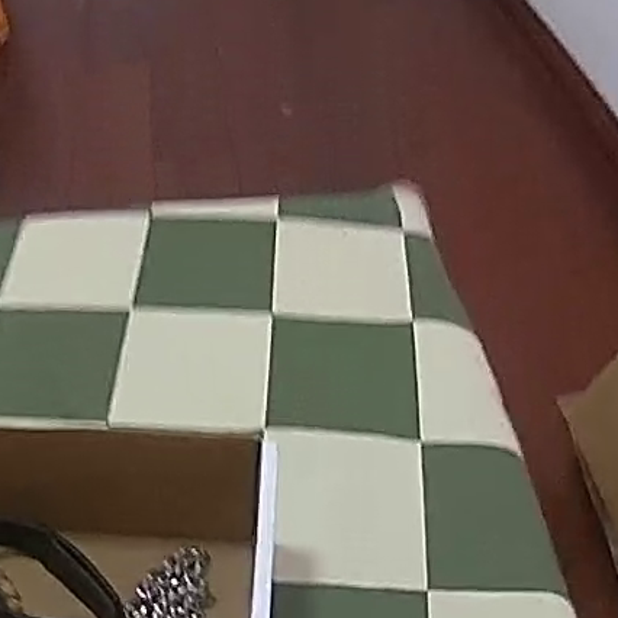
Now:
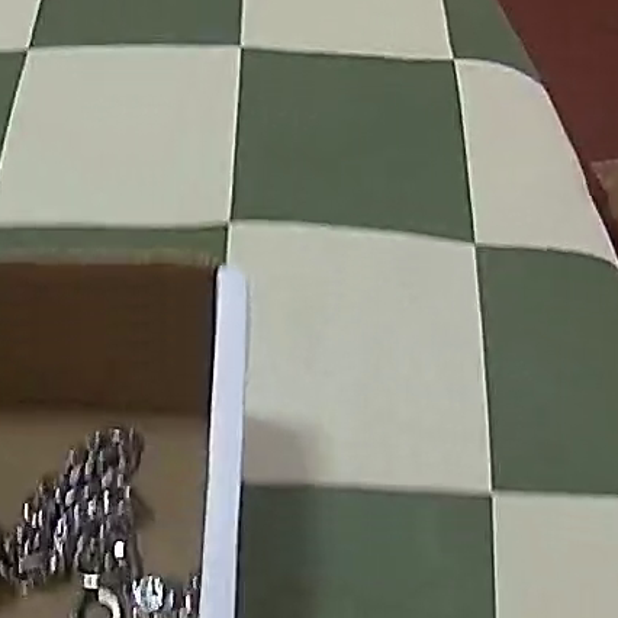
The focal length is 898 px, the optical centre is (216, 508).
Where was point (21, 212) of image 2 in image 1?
[129, 418]
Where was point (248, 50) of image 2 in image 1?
[277, 316]
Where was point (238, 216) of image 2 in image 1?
[270, 424]
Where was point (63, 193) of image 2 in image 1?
[157, 406]
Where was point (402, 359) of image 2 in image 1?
[371, 511]
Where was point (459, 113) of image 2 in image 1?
[414, 357]
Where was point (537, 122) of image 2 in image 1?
[470, 361]
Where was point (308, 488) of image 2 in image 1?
[310, 585]
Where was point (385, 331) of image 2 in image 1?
[360, 495]
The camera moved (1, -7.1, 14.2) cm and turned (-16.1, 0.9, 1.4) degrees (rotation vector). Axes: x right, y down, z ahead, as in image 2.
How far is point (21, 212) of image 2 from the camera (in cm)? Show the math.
Same point in image 1: (129, 418)
Lens distortion: too large to triangulate
Estimated depth ~ 26.8 cm
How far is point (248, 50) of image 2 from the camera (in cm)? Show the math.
Same point in image 1: (277, 316)
Lens distortion: too large to triangulate
Estimated depth ~ 28.8 cm
